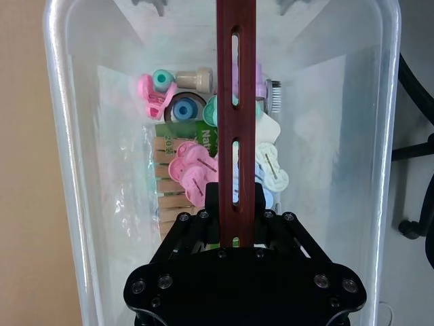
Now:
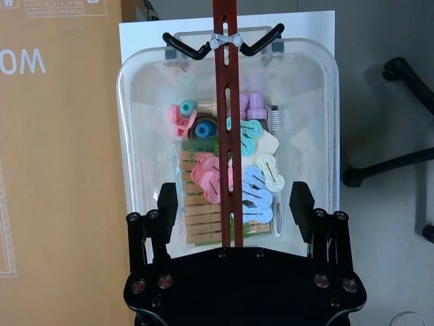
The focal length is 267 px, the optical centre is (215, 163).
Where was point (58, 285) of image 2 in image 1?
[12, 287]
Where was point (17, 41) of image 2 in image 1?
out of view
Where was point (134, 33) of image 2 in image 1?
out of view
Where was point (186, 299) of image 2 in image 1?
on the gripper
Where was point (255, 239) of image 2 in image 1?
hidden
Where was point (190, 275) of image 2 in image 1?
on the gripper
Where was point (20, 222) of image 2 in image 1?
out of view
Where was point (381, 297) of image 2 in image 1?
hidden
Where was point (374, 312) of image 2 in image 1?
hidden
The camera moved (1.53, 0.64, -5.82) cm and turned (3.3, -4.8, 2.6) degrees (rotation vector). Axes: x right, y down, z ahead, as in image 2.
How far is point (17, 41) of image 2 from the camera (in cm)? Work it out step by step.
Same point in image 1: out of view, so can't triangulate
Depth ~ 41.6 cm
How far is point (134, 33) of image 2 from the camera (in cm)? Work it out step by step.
Same point in image 1: out of view, so can't triangulate
Depth ~ 37.8 cm
